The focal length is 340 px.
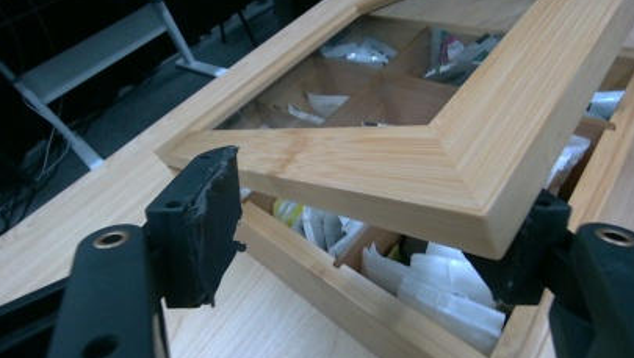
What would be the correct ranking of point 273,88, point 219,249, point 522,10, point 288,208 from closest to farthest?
point 219,249, point 288,208, point 273,88, point 522,10

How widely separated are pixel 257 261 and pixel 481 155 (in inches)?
8.33

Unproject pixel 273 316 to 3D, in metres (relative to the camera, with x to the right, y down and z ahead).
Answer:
(-0.029, 0.091, 0.223)

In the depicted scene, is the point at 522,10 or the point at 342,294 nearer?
the point at 342,294

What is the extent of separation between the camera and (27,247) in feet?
1.061

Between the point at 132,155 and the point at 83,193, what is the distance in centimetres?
6.2

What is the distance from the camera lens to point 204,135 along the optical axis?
0.223 meters

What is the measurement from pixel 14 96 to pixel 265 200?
6.698 feet

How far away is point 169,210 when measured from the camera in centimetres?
6.9

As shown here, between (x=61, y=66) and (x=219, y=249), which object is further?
(x=61, y=66)

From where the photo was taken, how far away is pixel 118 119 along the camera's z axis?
1.830 metres

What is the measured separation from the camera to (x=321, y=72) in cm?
29.0

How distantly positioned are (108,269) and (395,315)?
0.109 metres

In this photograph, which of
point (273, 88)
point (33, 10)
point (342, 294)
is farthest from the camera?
point (33, 10)

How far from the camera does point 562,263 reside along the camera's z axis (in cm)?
6.2

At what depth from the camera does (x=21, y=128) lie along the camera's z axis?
1.703 meters

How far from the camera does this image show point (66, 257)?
11.95 inches

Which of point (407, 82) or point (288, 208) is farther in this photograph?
point (407, 82)

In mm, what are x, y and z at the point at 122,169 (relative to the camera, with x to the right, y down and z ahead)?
(-213, -10, 373)

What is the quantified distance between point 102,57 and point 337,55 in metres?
1.847

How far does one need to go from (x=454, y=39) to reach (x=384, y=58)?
61 mm

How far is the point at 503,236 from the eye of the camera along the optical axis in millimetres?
62

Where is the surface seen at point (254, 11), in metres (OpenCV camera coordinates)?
(-0.442, -1.184, 2.393)
